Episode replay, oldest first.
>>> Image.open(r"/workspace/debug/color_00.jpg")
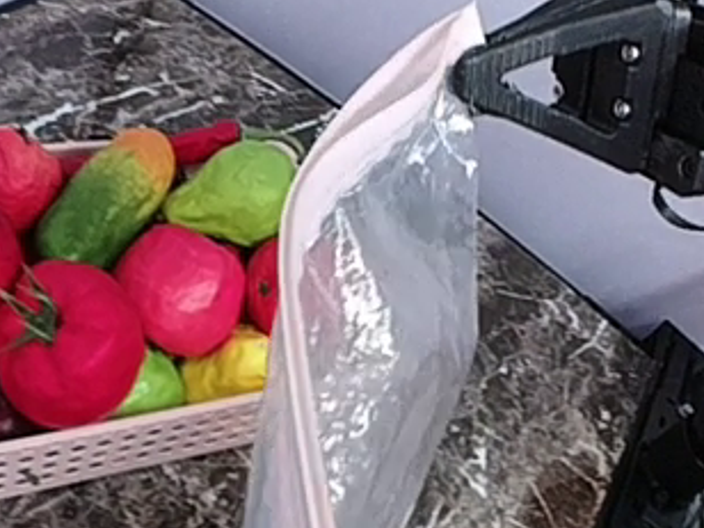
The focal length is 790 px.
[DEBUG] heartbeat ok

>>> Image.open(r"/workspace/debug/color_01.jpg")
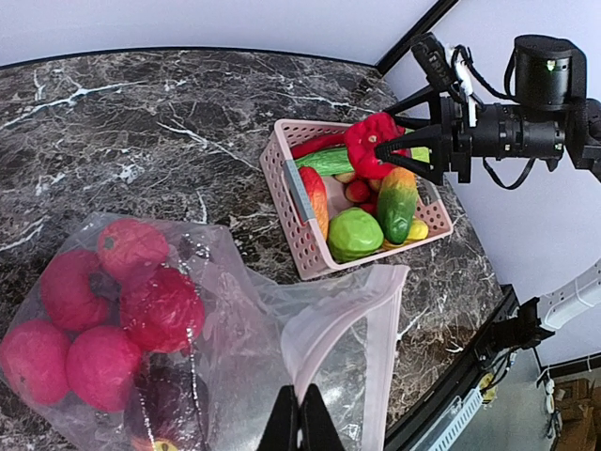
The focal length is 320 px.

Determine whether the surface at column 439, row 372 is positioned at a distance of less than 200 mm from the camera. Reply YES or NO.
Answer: NO
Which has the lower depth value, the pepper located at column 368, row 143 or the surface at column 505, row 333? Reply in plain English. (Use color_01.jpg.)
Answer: Of the pepper located at column 368, row 143 and the surface at column 505, row 333, the shallower in depth is the pepper located at column 368, row 143.
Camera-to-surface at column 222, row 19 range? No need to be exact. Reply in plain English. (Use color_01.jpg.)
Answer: The range from the camera to the surface at column 222, row 19 is 504 mm.
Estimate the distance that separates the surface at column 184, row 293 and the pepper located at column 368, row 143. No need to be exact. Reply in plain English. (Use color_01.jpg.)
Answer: From the surface at column 184, row 293 to the pepper located at column 368, row 143 it is 245 mm.
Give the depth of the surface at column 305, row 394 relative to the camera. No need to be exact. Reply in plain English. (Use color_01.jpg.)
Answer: The picture puts the surface at column 305, row 394 at a depth of 83 mm.
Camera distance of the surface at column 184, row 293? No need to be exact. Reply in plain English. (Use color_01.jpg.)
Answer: The range from the camera to the surface at column 184, row 293 is 248 mm.
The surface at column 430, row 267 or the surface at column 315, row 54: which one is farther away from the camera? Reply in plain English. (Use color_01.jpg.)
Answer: Between the surface at column 315, row 54 and the surface at column 430, row 267, the one that lies farther from the camera is the surface at column 315, row 54.
